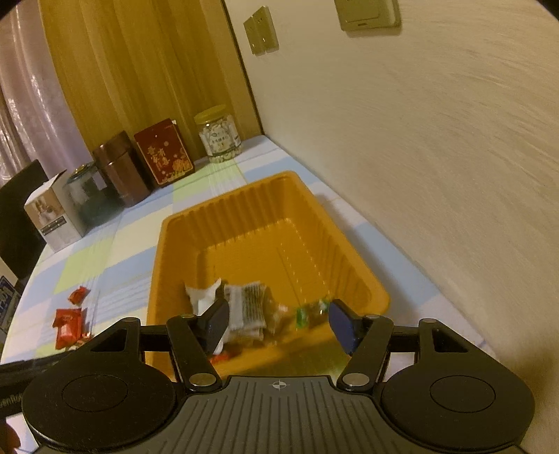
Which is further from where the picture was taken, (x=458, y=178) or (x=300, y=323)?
(x=300, y=323)

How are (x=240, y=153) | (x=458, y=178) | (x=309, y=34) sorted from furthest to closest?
(x=240, y=153) → (x=309, y=34) → (x=458, y=178)

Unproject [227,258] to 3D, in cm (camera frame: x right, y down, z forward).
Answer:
(-7.2, 2.4, 37.0)

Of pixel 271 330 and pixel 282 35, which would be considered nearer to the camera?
pixel 271 330

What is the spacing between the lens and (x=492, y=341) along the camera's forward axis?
0.567 feet

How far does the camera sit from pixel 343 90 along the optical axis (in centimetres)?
26.6

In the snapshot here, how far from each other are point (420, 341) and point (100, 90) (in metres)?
0.820

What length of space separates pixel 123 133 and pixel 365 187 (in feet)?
1.962

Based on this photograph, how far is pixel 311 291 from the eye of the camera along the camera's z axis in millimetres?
291

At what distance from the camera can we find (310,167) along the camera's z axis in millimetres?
502

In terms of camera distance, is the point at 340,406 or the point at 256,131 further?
the point at 256,131

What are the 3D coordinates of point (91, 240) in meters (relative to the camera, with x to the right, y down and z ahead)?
(-0.493, -0.004, 0.566)

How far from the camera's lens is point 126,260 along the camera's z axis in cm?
45.0

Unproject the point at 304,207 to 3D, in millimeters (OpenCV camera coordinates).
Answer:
(33, -42, 325)

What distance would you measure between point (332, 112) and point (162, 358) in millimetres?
347

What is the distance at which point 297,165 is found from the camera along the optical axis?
54.0cm

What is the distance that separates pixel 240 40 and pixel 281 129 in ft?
0.940

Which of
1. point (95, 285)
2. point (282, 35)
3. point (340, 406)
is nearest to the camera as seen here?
point (340, 406)

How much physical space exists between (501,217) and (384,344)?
152mm

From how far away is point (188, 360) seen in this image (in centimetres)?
6.5

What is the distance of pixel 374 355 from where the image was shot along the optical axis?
0.067m

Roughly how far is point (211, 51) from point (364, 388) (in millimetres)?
776

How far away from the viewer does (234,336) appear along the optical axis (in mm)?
235
